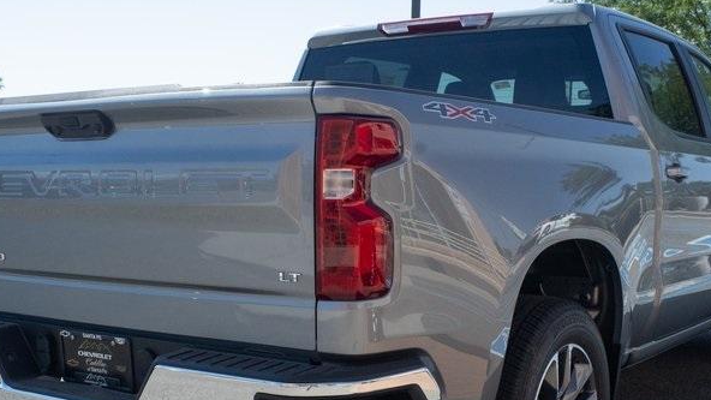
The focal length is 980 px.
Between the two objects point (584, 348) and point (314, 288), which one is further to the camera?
point (584, 348)

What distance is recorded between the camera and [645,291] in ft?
13.3

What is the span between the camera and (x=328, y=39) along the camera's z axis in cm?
504

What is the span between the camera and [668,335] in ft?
14.8

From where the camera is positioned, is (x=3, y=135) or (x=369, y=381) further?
(x=3, y=135)

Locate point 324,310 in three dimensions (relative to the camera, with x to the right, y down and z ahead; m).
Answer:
(-0.08, 0.29, 2.61)

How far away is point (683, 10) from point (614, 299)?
96.9 ft

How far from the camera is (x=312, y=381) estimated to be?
8.34ft

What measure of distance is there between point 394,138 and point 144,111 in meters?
0.78

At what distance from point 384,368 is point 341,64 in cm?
253

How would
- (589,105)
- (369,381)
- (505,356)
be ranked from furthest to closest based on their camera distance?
1. (589,105)
2. (505,356)
3. (369,381)

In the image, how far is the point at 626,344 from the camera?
155 inches

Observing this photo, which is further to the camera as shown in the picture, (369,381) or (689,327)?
(689,327)

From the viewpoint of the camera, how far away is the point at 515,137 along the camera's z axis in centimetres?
315

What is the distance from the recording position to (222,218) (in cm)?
278

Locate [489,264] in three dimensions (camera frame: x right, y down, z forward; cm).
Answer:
(40, 19, 294)

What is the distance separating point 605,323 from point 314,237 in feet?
5.74

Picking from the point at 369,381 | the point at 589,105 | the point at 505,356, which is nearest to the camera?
the point at 369,381

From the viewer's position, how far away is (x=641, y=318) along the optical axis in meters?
4.07

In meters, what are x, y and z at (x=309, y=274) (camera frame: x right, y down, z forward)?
(-0.12, 0.20, 2.64)

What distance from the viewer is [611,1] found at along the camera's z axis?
33.2 m

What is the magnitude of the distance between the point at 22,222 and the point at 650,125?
258cm

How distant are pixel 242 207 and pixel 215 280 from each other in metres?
0.24
